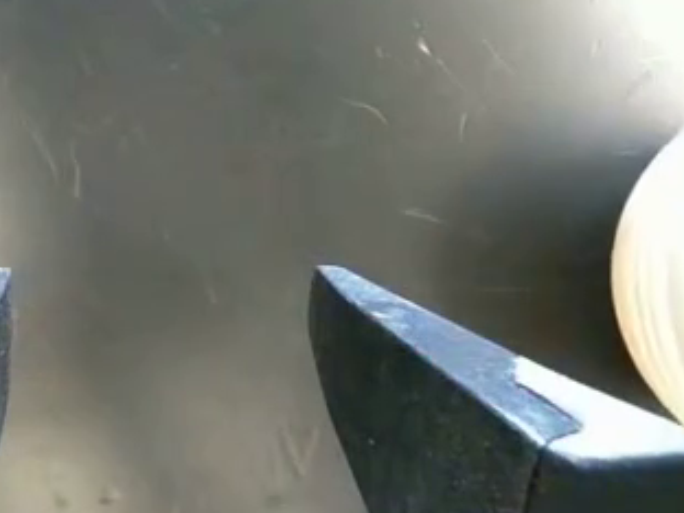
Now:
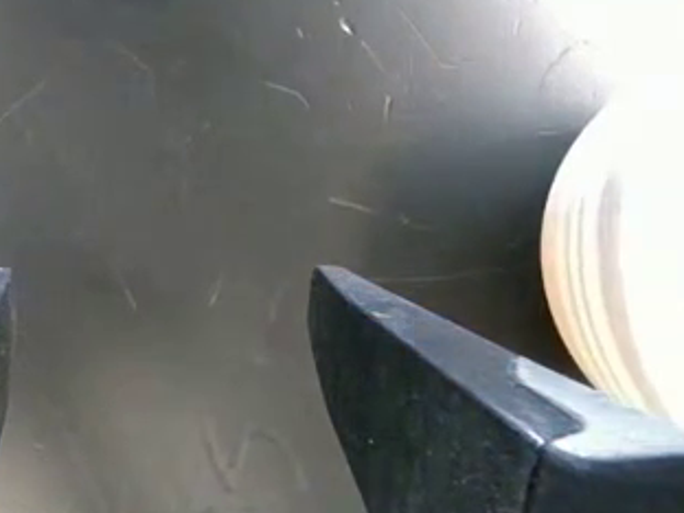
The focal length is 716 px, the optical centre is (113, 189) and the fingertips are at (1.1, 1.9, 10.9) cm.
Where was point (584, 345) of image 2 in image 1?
[650, 359]
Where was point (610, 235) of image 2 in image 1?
[680, 254]
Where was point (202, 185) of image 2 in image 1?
[279, 193]
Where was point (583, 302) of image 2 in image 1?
[650, 318]
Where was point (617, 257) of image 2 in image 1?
out of view
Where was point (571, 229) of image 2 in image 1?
[641, 245]
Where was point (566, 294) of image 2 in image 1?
[634, 310]
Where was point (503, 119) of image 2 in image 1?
[581, 139]
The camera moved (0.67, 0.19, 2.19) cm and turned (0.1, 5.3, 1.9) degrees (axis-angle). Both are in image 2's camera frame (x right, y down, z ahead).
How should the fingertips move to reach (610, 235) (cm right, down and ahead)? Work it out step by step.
Match in image 1: (680, 254)
Lens distortion: small
Without the rotation = (680, 254) rotated by (-0.1, -5.3, -1.9) degrees = (581, 234)
Shift in x = 581 - 610 = -29 px
Pixels from centre = 581 - 113 = 468 px
Depth = (focal length * move right - pixels from centre * move ahead) / shift = (716 * 0.67 - 468 * 2.19) / (-29) = (479.72 - 1024.92) / (-29) = -545.2 / (-29) = 18.8 cm
Right of the camera ≈ 13.2 cm
Down from the camera ≈ 1.2 cm
From the fingertips = (right, down, depth) - fingertips = (13.2, 1.2, 18.8) - (1.1, 1.9, 10.9) = (12.1, -0.7, 7.9) cm
Would the fingertips close on that exact spot? no
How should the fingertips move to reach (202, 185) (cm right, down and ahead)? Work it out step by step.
Match in image 1: (279, 193)
Lens distortion: small
Without the rotation = (279, 193) rotated by (-0.1, -5.3, -1.9) degrees = (211, 190)
Shift in x = 211 - 202 = 9 px, too small to triangulate
Estimated depth ≈ 24.7 cm
Right of the camera = (x - centre x) * depth / focal length = (202 - 113) * 24.7 / 716 = 3.1 cm
Down from the camera = (y - centre y) * depth / focal length = (185 - 189) * 24.7 / 716 = -0.1 cm
From the fingertips = (right, down, depth) - fingertips = (3.1, -0.1, 24.7) - (1.1, 1.9, 10.9) = (2.0, -2.0, 13.8) cm
Would the fingertips close on that exact spot? no
